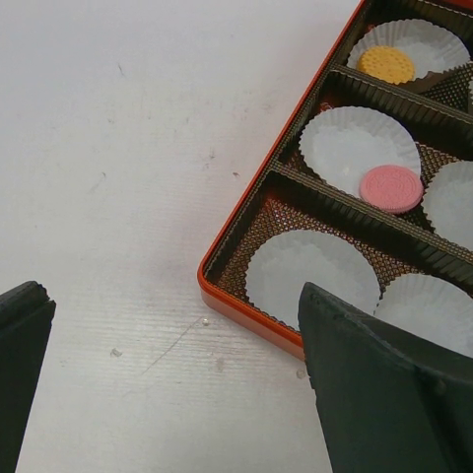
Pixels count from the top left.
Q: Suppose a robot must pull the orange-yellow cookie at column 385, row 63, not push it, so it lines up with the image centre. Which side of the orange-yellow cookie at column 385, row 63 should the gripper hold, left or right?
A: left
Q: Which image direction, left or right, takes a centred tool toward the orange-yellow cookie at column 385, row 63?
A: right
Q: If you cut the picture in two and binned the half without the pink round cookie at column 391, row 184, which half, right or left, did you bin?
A: left
